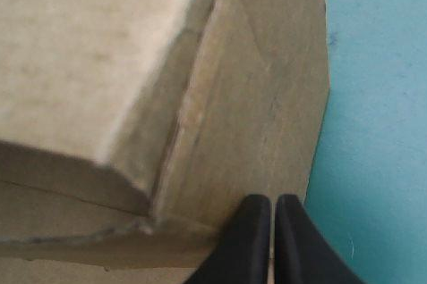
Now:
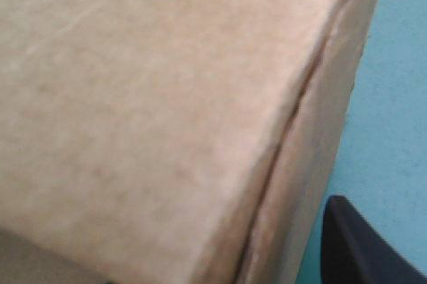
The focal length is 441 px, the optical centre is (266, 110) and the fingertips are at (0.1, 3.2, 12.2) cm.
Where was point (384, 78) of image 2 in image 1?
out of view
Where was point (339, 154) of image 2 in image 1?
[332, 73]
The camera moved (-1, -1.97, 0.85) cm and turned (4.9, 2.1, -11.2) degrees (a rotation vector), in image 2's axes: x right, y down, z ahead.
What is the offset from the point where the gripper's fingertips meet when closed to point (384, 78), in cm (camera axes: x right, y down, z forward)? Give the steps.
Match in image 1: out of view, so can't triangulate
Estimated depth ≈ 27.5 cm
Right of the camera = (x − centre x) × depth / focal length = (384 − 266) × 27.5 / 441 = 7.4 cm
Down from the camera = (y − centre y) × depth / focal length = (78 − 110) × 27.5 / 441 = -2.0 cm
From the fingertips = (right, down, depth) − fingertips = (7.4, -2.0, 27.5) − (0.1, 3.2, 12.2) = (7.3, -5.2, 15.3) cm
Would the fingertips close on that exact spot? no
